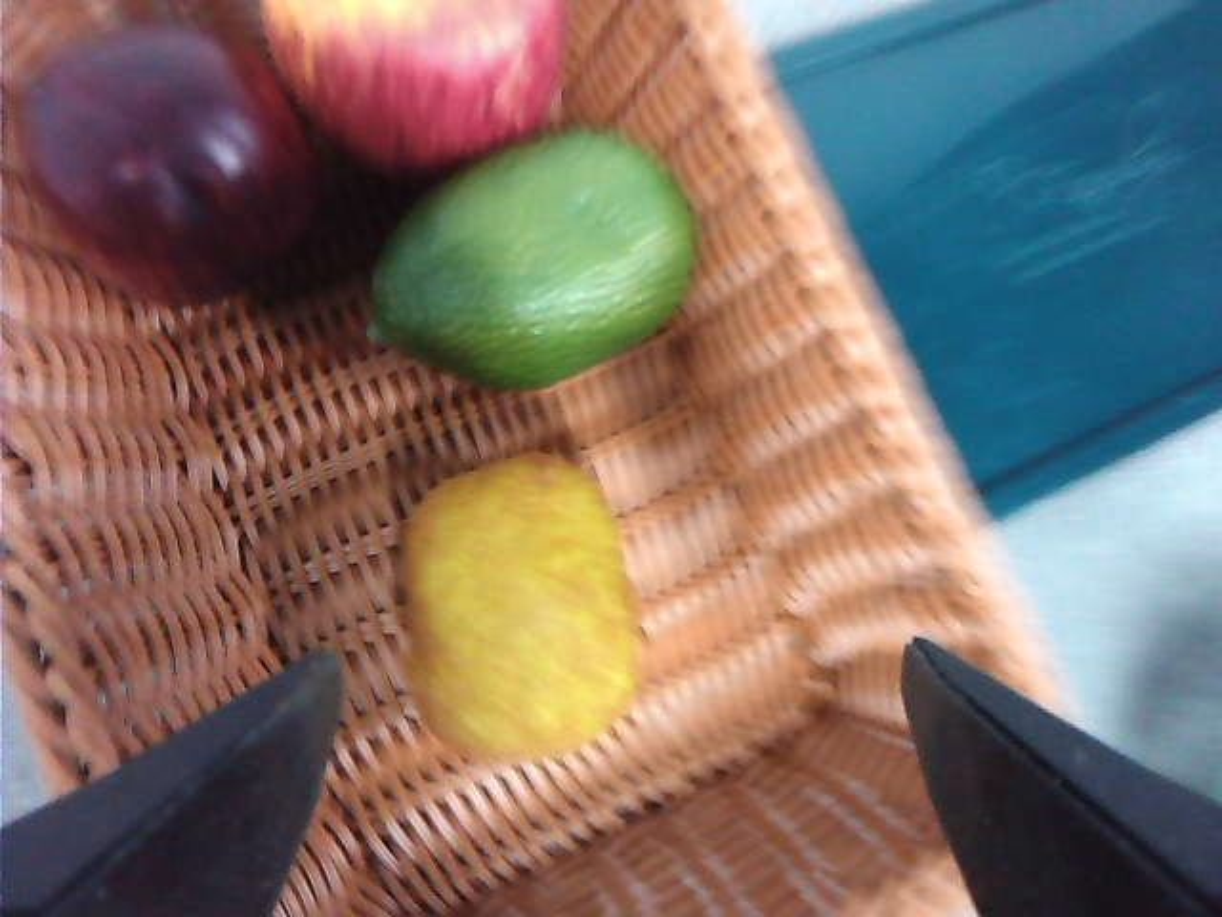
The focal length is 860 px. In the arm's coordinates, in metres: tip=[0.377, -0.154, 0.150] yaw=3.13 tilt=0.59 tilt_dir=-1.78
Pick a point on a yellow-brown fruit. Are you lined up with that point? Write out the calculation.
Yellow-brown fruit: pixel (522, 604)
Spot straight below the gripper: (592, 665)
Offset right in the picture ≈ -0.015 m
Offset up in the picture ≈ 0.014 m
Picture right, in the arm's axes = (cos(yaw), sin(yaw)) = (cos(3.13), sin(3.13)) = (-1.000, 0.012)
Picture up, in the arm's axes = (-sin(yaw), cos(yaw)) = (-0.012, -1.000)
Move = offset right × picture right + offset up × picture up = -0.015 × (-1.000, 0.012) + 0.014 × (-0.012, -1.000) = (0.015, -0.014) m
New position = tip + move = (0.377, -0.154) + (0.015, -0.014) = (0.392, -0.168) m
Length of the move = √(0.015² + (-0.014)²) = 0.021 m
Lined up (within 0.02 m)? 0.021 ≥ 0.02, so no
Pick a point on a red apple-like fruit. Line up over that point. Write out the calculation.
Red apple-like fruit: pixel (413, 67)
Spot straight below the gripper: (592, 665)
Offset right in the picture ≈ -0.040 m
Offset up in the picture ≈ 0.128 m
Picture right, in the arm's axes = (cos(yaw), sin(yaw)) = (cos(3.13), sin(3.13)) = (-1.000, 0.012)
Picture up, in the arm's axes = (-sin(yaw), cos(yaw)) = (-0.012, -1.000)
Move = offset right × picture right + offset up × picture up = -0.040 × (-1.000, 0.012) + 0.128 × (-0.012, -1.000) = (0.038, -0.128) m
New position = tip + move = (0.377, -0.154) + (0.038, -0.128) = (0.415, -0.282) m
Length of the move = √(0.038² + (-0.128)²) = 0.134 m
Already lined up (within 0.02 m)? 0.134 ≥ 0.02, so no
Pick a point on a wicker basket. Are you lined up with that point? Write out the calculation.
Wicker basket: pixel (766, 480)
Spot straight below the gripper: (592, 665)
Offset right in the picture ≈ 0.050 m
Offset up in the picture ≈ 0.049 m
Picture right, in the arm's axes = (cos(yaw), sin(yaw)) = (cos(3.13), sin(3.13)) = (-1.000, 0.012)
Picture up, in the arm's axes = (-sin(yaw), cos(yaw)) = (-0.012, -1.000)
Move = offset right × picture right + offset up × picture up = 0.050 × (-1.000, 0.012) + 0.049 × (-0.012, -1.000) = (-0.051, -0.048) m
New position = tip + move = (0.377, -0.154) + (-0.051, -0.048) = (0.326, -0.202) m
Length of the move = √((-0.051)² + (-0.048)²) = 0.070 m
Lined up (within 0.02 m)? 0.070 ≥ 0.02, so no
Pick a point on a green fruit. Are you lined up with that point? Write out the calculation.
Green fruit: pixel (537, 258)
Spot straight below the gripper: (592, 665)
Offset right in the picture ≈ -0.013 m
Offset up in the picture ≈ 0.091 m
Picture right, in the arm's axes = (cos(yaw), sin(yaw)) = (cos(3.13), sin(3.13)) = (-1.000, 0.012)
Picture up, in the arm's axes = (-sin(yaw), cos(yaw)) = (-0.012, -1.000)
Move = offset right × picture right + offset up × picture up = -0.013 × (-1.000, 0.012) + 0.091 × (-0.012, -1.000) = (0.012, -0.091) m
New position = tip + move = (0.377, -0.154) + (0.012, -0.091) = (0.389, -0.245) m
Length of the move = √(0.012² + (-0.091)²) = 0.092 m
Lined up (within 0.02 m)? 0.092 ≥ 0.02, so no
